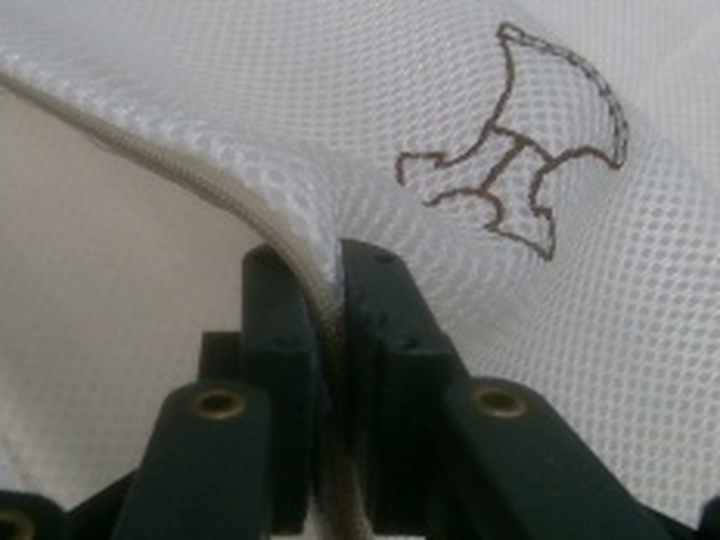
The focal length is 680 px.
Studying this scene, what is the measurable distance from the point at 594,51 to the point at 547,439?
0.26 m

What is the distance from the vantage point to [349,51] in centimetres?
23.9

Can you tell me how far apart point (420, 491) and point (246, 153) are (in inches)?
2.17

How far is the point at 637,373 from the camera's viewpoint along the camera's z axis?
23.1 centimetres

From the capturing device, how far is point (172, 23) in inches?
8.96

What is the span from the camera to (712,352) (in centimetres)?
23.3

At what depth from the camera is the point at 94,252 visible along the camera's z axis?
0.18 m

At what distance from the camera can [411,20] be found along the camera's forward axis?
24.4 cm

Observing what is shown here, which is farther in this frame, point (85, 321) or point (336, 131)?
point (336, 131)

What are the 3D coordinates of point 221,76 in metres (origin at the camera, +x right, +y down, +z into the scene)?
(-0.047, -0.066, 0.222)

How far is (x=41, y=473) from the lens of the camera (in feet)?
0.52

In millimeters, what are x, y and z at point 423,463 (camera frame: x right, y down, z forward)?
(7, 22, 78)

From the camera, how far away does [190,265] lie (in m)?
0.19

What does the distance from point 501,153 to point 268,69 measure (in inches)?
3.25

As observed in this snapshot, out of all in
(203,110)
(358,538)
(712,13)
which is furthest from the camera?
(712,13)

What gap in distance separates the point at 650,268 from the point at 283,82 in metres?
0.14

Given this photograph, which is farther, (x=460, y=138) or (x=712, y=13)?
(x=712, y=13)

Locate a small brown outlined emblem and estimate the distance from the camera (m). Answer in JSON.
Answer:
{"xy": [516, 159], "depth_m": 0.226}
